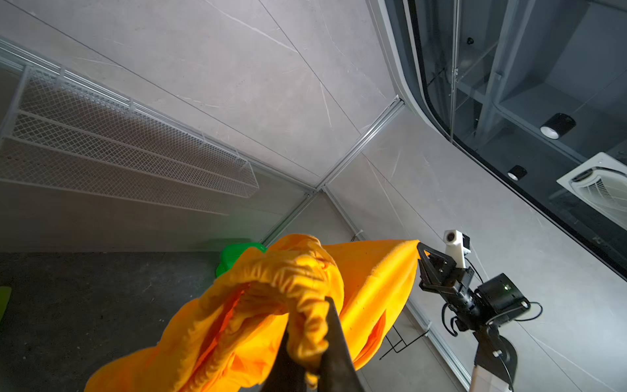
Question: Which is further into the scene, pixel (56, 55) or pixel (387, 174)?
Answer: pixel (387, 174)

Question: Which is further into the scene, pixel (532, 268) or pixel (161, 42)?
Answer: pixel (532, 268)

Question: Which is further into the scene, pixel (244, 227) or pixel (559, 319)?
Answer: pixel (244, 227)

Question: How far apart, point to point, are pixel (244, 227) and pixel (387, 174)? (in m)
Answer: 0.638 m

